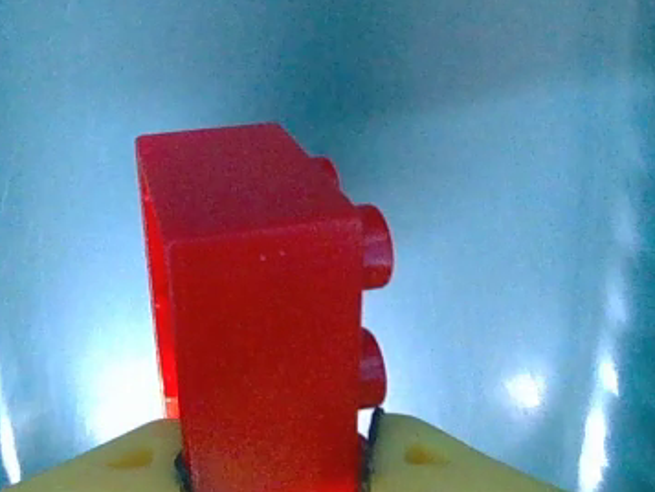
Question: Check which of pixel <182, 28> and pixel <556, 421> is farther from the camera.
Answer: Pixel <556, 421>

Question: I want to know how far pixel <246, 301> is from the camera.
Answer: 0.07 m

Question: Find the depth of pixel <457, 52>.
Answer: 0.13 m

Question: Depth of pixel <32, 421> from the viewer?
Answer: 0.16 m

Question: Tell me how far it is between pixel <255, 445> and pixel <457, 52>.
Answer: 0.08 m

